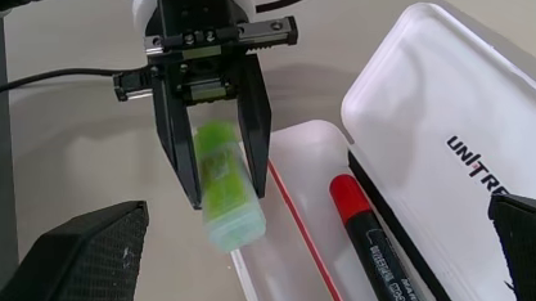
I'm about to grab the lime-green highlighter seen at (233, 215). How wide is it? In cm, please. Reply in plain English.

The width of the lime-green highlighter seen at (233, 215) is 2.3 cm.

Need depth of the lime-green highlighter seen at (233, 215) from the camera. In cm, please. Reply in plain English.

The depth of the lime-green highlighter seen at (233, 215) is 22.2 cm.

